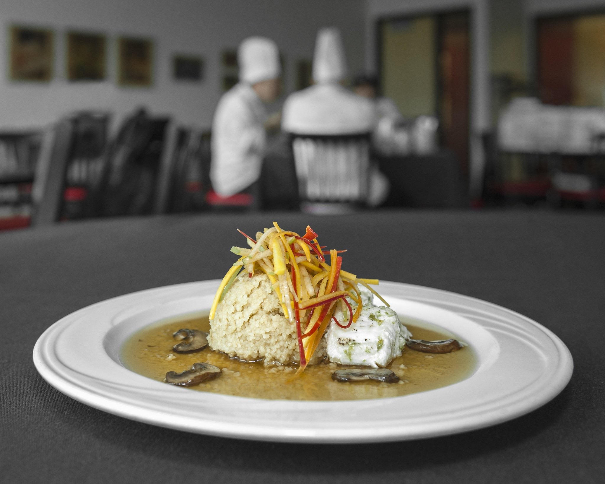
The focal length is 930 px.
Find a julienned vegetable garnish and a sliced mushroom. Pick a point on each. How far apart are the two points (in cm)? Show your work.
Julienned vegetable garnish: pixel (300, 282), depth ~ 54.9 cm
Sliced mushroom: pixel (365, 375), depth ~ 49.8 cm
Offset across the image ~ 5.9 cm
Depth offset = 54.9 - 49.8 = 5.1 cm
Straight-line distance = sqrt(offset across the image**2 + depth offset**2) = sqrt(5.9**2 + 5.1**2) = 7.8 cm
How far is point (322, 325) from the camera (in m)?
0.54
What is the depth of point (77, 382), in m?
0.45
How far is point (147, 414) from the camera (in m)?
0.42
